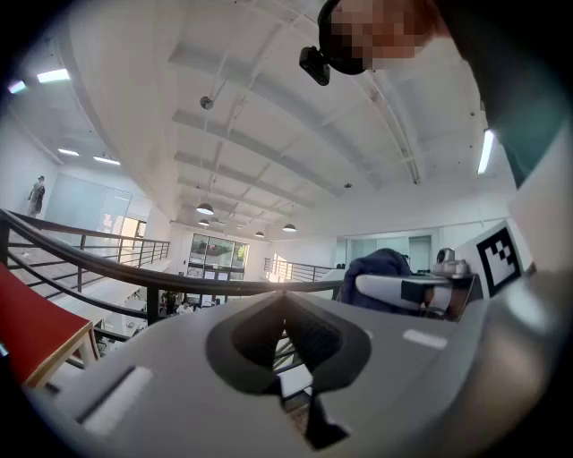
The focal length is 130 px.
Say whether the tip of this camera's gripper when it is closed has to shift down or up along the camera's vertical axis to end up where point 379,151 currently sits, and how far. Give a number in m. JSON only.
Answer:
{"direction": "up", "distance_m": 1.822}

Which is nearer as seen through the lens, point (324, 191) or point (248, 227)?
point (324, 191)

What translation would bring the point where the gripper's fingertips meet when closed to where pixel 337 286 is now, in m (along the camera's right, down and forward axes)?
(0.467, 0.476, 1.052)

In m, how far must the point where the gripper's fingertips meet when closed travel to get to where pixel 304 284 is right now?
0.90

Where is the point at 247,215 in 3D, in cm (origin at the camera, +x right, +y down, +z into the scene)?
(-193.6, -74.5, 671.3)

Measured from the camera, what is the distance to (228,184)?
4.66 m

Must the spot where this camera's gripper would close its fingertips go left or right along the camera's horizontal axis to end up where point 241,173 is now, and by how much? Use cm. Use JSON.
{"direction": "left", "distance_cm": 144.4}

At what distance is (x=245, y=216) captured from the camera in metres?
6.71

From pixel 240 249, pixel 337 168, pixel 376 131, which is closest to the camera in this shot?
pixel 376 131

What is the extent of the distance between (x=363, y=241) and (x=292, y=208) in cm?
355.5

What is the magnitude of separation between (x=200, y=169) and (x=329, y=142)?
3.94 metres

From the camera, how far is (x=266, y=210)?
643.9 cm

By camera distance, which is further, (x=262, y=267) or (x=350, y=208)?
(x=262, y=267)

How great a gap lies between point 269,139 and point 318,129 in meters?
1.16

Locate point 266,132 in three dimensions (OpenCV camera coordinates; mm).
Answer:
(-418, -2096, 2553)

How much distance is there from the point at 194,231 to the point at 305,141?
6.34 m

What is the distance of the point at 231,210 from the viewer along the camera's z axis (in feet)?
20.82

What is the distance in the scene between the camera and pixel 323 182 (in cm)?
407.7

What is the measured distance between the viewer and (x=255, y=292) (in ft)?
2.28

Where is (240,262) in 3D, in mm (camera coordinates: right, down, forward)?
(-2380, 1725, 6826)

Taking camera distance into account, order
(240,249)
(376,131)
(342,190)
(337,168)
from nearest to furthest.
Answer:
(376,131)
(337,168)
(342,190)
(240,249)

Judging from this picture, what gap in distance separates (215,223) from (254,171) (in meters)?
3.79

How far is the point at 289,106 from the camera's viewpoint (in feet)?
5.88

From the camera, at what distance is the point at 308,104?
1784 millimetres

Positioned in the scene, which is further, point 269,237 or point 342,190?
point 269,237

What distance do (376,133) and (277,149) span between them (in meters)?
2.23

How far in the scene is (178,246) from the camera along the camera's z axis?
5.67 meters
